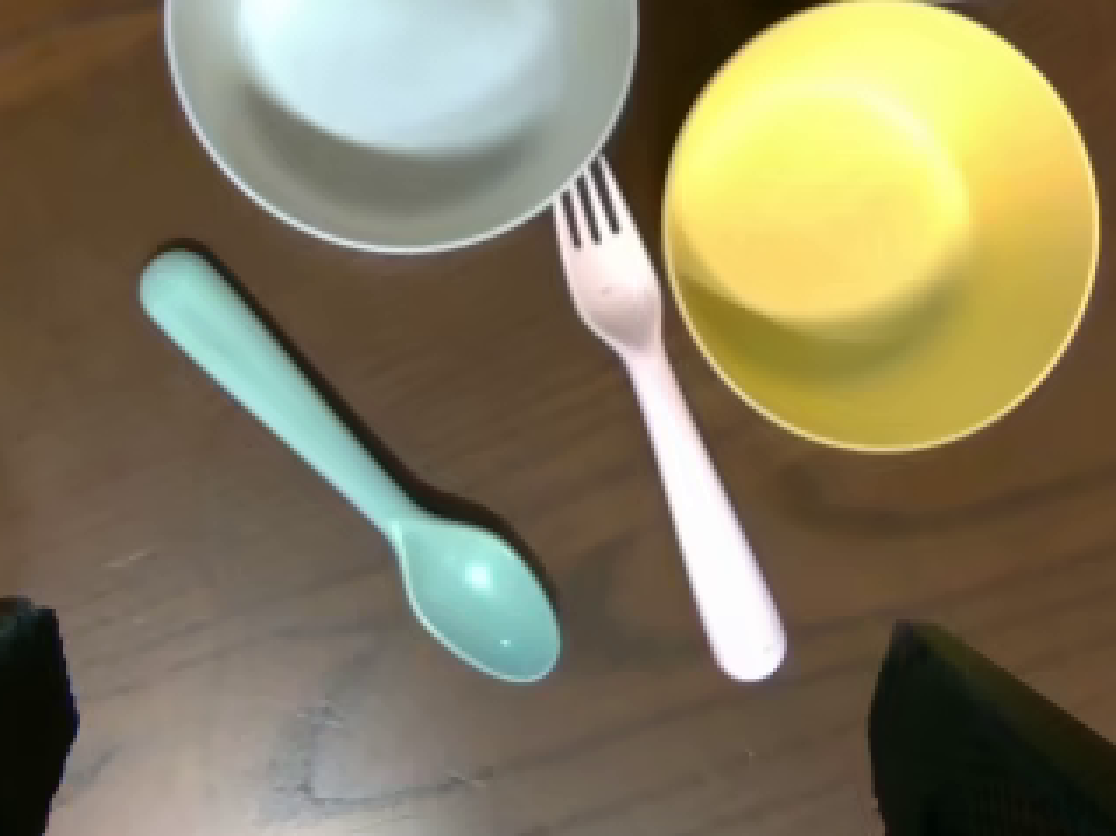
the yellow cup located at x=879, y=229 width estimate: 12 centimeters
